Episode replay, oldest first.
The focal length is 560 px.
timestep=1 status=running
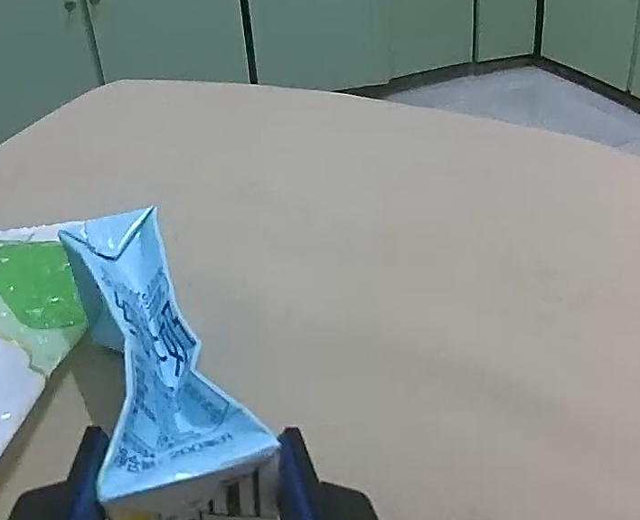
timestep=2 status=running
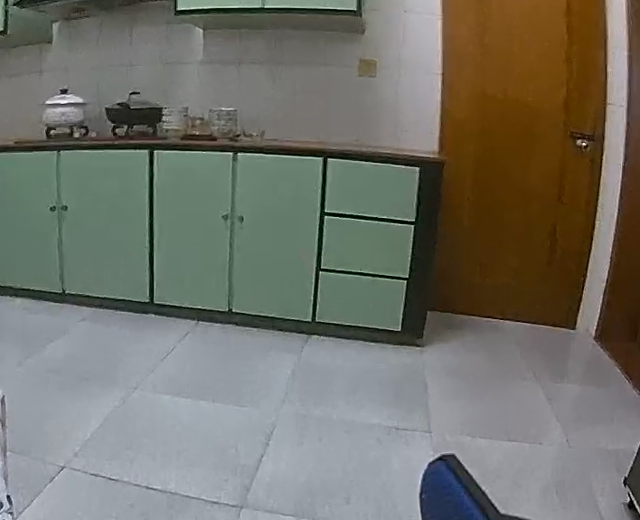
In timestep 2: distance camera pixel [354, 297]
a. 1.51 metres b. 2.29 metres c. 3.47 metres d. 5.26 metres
b
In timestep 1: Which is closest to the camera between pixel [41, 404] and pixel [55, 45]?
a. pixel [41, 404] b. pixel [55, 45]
a
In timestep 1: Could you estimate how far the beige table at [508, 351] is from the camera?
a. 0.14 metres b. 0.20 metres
b
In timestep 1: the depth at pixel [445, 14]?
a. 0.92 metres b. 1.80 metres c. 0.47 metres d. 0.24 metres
b
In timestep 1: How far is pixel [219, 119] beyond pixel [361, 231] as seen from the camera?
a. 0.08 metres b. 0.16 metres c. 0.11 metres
c
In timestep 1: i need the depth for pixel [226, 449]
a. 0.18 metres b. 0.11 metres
b
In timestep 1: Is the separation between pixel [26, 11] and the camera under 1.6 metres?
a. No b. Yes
b
